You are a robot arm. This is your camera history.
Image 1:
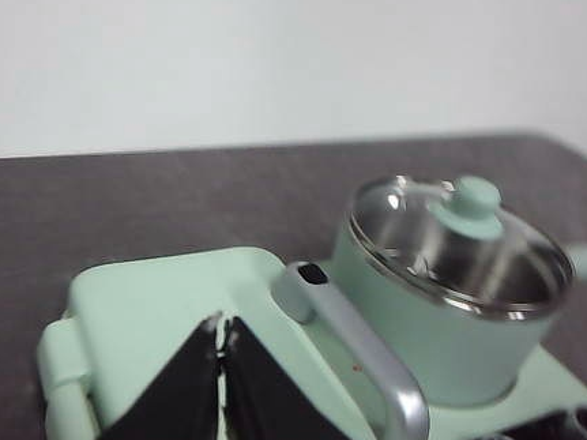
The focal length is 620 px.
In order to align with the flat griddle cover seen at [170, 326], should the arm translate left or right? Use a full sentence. Relative to the end effector, the flat griddle cover seen at [170, 326] falls on the left.
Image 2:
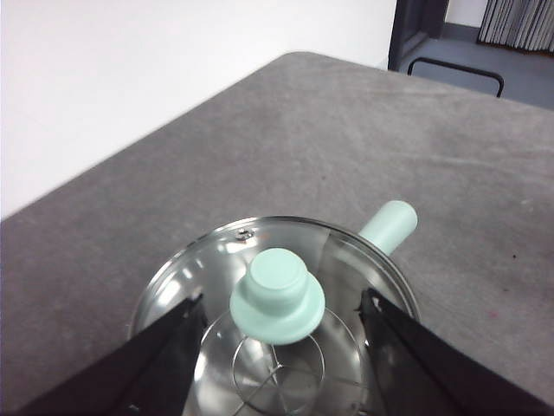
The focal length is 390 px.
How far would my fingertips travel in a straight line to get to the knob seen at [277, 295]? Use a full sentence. The separation between the fingertips and the knob seen at [277, 295] measures 0.065 m.
